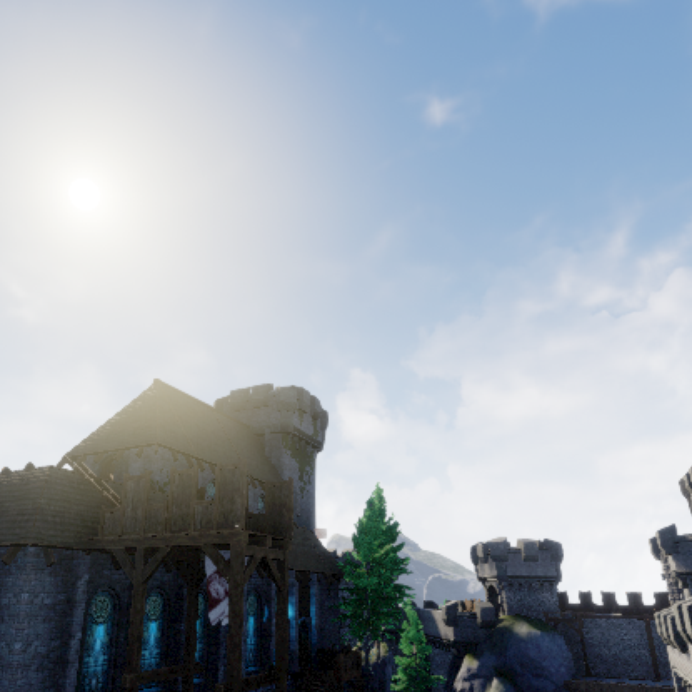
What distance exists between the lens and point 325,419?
47.6 meters

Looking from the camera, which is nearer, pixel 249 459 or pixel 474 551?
pixel 249 459

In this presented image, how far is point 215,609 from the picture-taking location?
17484mm

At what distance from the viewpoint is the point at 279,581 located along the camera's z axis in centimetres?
1699

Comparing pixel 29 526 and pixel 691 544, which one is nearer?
pixel 29 526

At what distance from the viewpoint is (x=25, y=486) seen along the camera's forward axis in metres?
18.4

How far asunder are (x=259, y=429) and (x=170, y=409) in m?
11.7

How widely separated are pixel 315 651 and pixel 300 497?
12500mm

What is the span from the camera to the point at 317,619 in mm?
32895

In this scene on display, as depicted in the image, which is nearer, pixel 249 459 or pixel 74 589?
pixel 74 589

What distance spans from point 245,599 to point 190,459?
821 cm

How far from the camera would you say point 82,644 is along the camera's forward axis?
16.5 metres

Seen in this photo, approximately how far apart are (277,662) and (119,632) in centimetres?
675

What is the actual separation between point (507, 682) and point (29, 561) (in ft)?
137

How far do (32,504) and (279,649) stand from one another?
1008 cm

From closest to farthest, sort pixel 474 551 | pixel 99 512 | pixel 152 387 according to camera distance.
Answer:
pixel 99 512 < pixel 152 387 < pixel 474 551

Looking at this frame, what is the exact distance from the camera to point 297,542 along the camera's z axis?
34903 mm

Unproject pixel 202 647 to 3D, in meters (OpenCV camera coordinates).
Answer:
(-6.72, 14.25, 22.57)

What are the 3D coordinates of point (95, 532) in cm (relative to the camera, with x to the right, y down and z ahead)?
(-948, 713, 1827)

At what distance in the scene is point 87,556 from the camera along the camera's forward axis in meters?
17.3

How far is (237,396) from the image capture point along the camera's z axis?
143 ft

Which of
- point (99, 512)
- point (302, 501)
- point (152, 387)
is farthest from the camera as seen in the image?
point (302, 501)

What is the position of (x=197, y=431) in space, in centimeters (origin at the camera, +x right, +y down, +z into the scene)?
(-950, 558, 3235)
